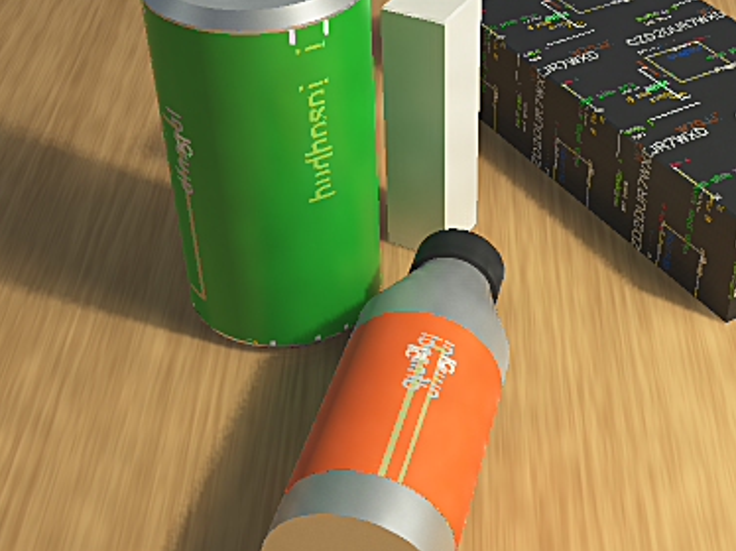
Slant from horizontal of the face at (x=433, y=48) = 90°
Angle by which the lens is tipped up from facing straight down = 52°
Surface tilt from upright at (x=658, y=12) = 90°
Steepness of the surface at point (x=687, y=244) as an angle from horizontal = 90°
